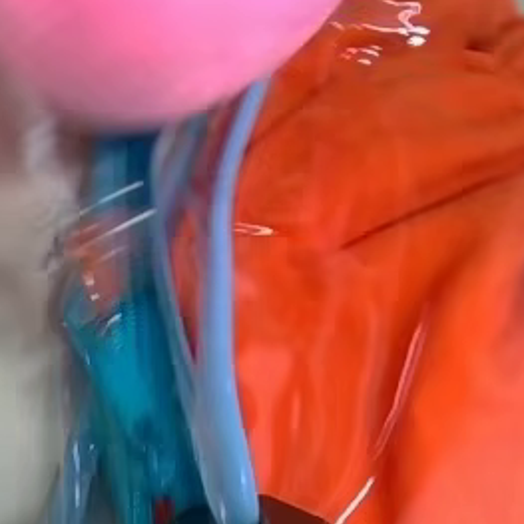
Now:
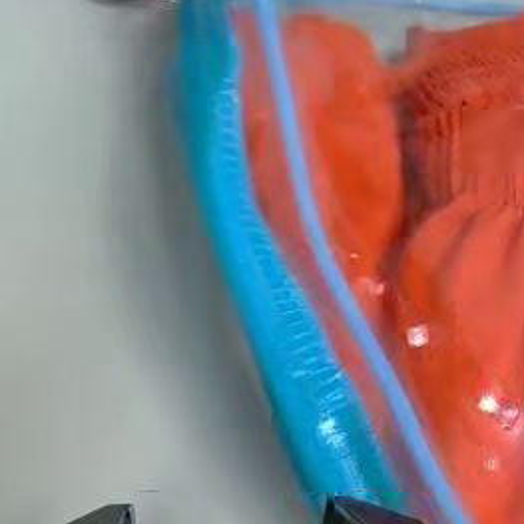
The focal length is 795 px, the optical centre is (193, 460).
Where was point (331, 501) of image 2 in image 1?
on the gripper
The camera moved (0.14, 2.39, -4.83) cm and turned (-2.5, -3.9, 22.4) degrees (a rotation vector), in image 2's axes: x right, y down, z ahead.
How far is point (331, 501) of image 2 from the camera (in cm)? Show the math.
Same point in image 1: it moves with the camera, so can't triangulate
Depth ≈ 9.8 cm
